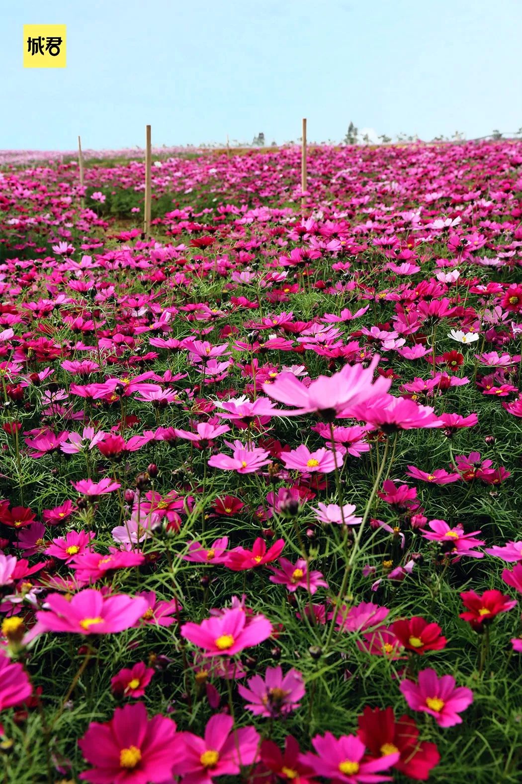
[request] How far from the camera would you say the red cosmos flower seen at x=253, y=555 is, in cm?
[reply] 72.5
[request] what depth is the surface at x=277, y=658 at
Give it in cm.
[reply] 72.1
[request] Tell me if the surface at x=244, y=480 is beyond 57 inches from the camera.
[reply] No
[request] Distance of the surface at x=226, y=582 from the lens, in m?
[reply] 0.841
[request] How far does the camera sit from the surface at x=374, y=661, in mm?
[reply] 670
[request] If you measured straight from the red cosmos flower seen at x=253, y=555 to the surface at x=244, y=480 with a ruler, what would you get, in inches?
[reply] 9.6
